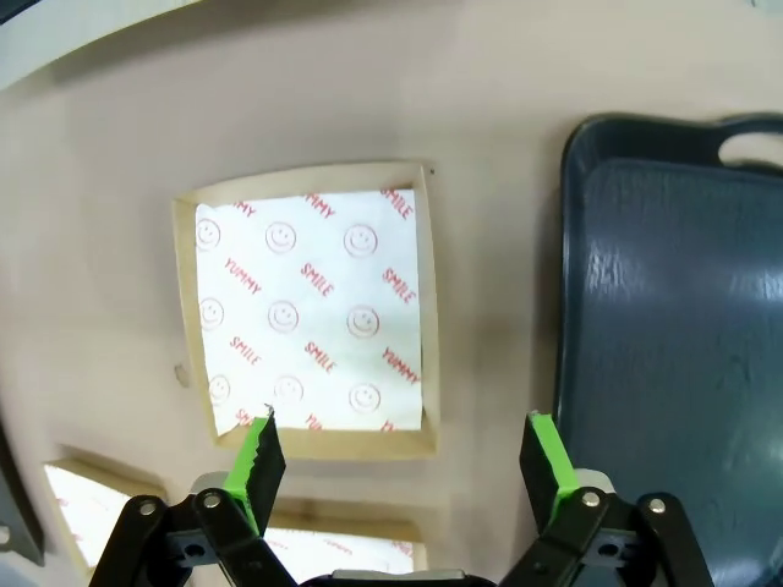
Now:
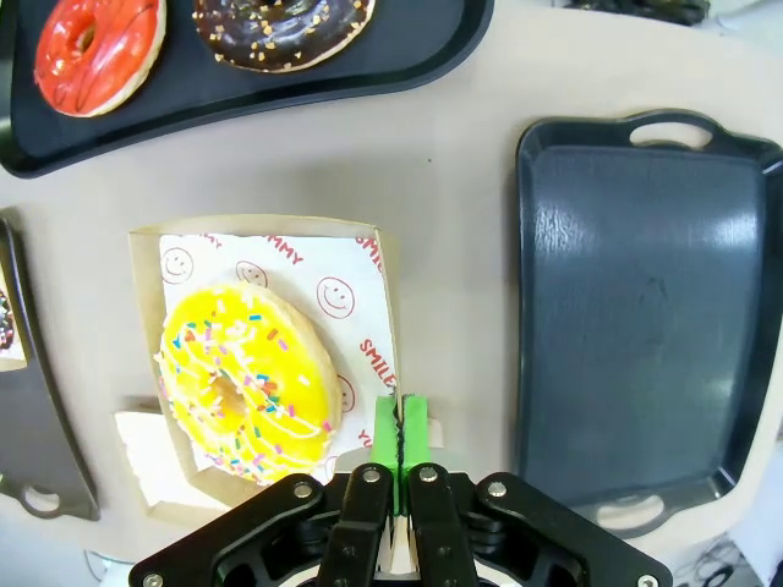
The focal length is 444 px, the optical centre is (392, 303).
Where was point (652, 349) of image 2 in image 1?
[723, 447]
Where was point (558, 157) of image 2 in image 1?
[621, 174]
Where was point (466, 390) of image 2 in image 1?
[469, 497]
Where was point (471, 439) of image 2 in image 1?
[471, 555]
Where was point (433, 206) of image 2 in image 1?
[435, 239]
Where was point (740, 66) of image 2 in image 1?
out of view
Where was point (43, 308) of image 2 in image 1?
out of view
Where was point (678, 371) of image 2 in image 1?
[748, 472]
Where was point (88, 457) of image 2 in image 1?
[31, 500]
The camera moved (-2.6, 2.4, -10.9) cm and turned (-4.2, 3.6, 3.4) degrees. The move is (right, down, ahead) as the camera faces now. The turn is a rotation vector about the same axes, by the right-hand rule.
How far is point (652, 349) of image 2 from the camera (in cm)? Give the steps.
Match in image 1: (723, 447)
Lens distortion: too large to triangulate
Estimated depth ≈ 35.6 cm
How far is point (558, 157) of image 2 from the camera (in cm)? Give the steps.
Match in image 1: (621, 174)
Lens distortion: too large to triangulate
Estimated depth ≈ 31.6 cm
